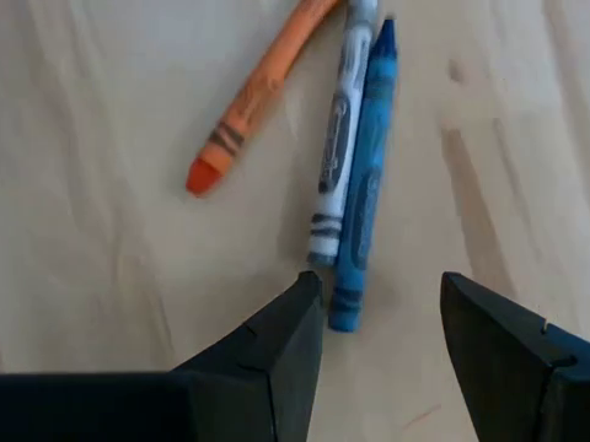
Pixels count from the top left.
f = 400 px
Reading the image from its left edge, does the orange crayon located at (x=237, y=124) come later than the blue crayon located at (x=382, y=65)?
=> no
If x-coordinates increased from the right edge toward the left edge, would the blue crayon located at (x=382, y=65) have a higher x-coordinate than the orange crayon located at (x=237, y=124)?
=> no
